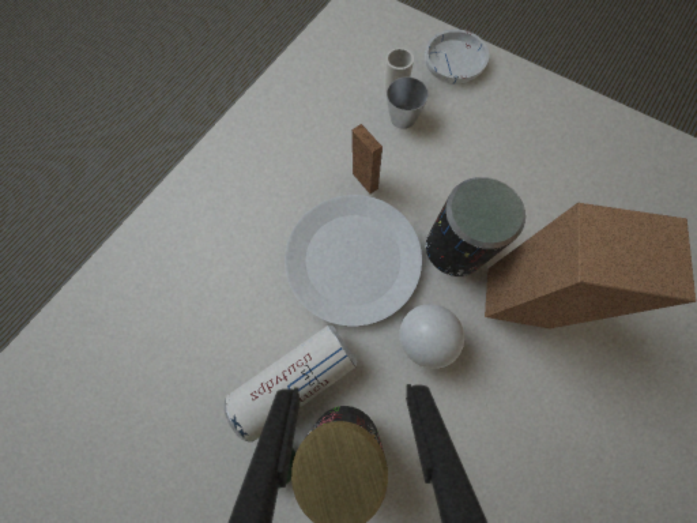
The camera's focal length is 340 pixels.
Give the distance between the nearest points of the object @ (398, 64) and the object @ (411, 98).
0.9 centimetres
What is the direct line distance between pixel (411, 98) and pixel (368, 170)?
15.1 centimetres
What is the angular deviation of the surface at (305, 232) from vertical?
69 deg
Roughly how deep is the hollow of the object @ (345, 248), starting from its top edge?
0.9 centimetres
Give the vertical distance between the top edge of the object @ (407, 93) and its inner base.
4.1 centimetres
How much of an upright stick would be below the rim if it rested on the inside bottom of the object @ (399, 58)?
4.1 centimetres
